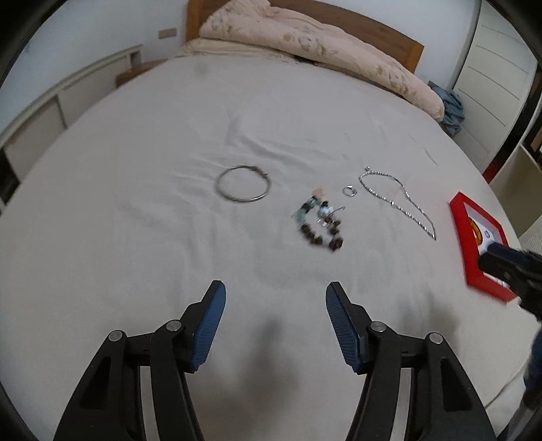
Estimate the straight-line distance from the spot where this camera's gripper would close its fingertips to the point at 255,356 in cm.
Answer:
7.1

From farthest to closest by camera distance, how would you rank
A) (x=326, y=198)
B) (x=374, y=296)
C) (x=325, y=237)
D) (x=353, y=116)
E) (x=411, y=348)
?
(x=353, y=116)
(x=326, y=198)
(x=325, y=237)
(x=374, y=296)
(x=411, y=348)

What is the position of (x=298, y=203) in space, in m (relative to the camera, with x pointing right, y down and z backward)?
(0.028, -0.034, -0.252)

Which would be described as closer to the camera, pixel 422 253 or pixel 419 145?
pixel 422 253

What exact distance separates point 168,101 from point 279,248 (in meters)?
0.47

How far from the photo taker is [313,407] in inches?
4.97

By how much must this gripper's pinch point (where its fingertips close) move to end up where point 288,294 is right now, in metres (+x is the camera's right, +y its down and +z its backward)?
(0.012, 0.023, -0.054)

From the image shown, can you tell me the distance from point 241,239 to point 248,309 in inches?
2.83

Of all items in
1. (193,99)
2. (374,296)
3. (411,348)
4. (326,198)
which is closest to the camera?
(411,348)

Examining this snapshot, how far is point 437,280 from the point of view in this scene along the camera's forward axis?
0.22 m

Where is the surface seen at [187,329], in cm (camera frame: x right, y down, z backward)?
(-3.6, 4.0, -7.3)

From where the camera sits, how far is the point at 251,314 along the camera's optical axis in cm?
16.9

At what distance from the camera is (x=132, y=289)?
0.520ft

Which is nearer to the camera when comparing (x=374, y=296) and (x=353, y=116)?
(x=374, y=296)

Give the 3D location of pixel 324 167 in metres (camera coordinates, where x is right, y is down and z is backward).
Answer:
(0.075, -0.097, -0.304)

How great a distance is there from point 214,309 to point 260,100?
486 mm

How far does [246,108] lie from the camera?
0.40 m

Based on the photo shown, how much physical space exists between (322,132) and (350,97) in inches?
16.04

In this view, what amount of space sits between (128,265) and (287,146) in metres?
0.28

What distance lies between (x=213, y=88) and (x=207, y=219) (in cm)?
46.6

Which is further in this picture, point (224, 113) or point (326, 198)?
point (224, 113)

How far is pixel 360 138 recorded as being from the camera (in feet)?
1.30

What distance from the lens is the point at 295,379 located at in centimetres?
14.0

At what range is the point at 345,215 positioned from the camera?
9.96 inches

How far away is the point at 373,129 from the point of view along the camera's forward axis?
0.46m

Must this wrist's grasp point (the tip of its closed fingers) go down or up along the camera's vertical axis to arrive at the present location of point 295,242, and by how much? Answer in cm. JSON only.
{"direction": "up", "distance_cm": 2.2}

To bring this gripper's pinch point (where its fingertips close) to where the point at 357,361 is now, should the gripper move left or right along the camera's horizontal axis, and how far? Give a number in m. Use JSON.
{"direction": "right", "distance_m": 0.031}
